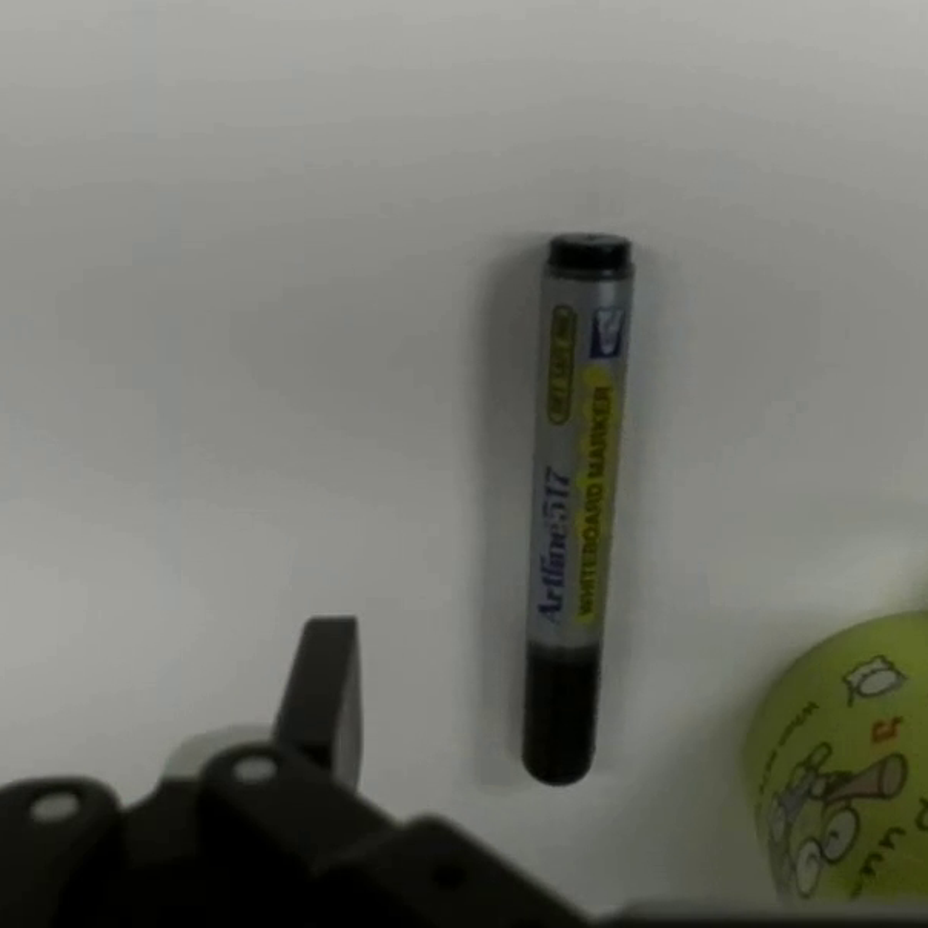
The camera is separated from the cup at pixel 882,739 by twenty-three centimetres.
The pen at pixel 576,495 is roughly two centimetres across.
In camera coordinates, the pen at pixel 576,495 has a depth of twenty-four centimetres.
